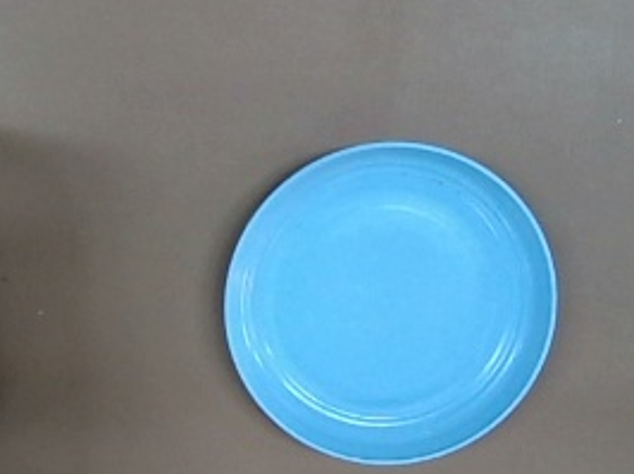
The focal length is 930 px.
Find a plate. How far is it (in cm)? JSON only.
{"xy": [389, 296], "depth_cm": 56.8}
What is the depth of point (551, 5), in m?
0.539
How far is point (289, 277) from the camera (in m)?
0.565
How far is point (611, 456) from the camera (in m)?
0.589
